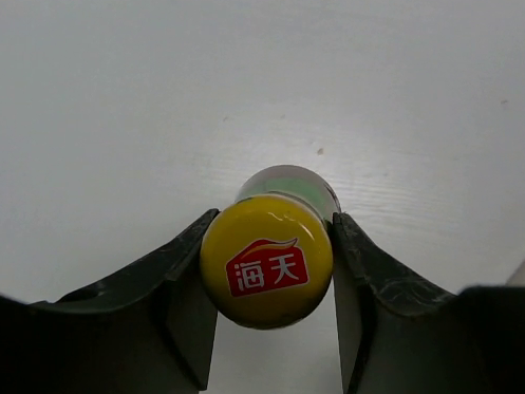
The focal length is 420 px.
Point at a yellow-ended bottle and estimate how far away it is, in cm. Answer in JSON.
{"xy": [265, 259], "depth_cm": 9.8}
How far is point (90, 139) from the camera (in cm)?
37.8
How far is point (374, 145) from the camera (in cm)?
39.4
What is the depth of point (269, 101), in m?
0.393
